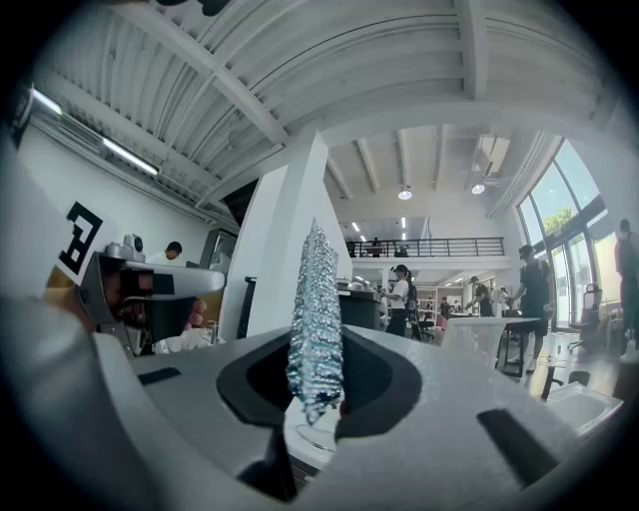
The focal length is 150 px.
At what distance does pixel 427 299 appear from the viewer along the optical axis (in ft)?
16.14

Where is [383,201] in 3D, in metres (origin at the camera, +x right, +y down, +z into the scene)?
(2.707, -2.205, 6.194)

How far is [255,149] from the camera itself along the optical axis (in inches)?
66.29

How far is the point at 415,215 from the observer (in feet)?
18.13

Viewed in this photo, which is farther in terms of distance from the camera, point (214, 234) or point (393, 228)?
point (393, 228)

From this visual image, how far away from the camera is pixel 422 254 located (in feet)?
18.06

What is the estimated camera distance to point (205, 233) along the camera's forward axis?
3.41 m

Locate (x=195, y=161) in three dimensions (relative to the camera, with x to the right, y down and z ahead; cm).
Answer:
(-212.5, -149.8, 182.7)

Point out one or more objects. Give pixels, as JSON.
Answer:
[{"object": "silver mesh scrubber", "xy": [317, 289]}]

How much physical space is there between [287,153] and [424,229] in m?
6.29

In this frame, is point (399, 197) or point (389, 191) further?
point (389, 191)

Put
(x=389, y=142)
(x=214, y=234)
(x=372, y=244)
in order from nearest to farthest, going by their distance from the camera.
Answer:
(x=214, y=234), (x=389, y=142), (x=372, y=244)

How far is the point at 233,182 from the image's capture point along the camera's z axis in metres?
2.04

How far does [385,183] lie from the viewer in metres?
5.72

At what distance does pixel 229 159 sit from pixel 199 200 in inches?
66.84

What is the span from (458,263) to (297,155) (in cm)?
661.1

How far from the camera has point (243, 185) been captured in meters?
2.10

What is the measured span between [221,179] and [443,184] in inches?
277.26
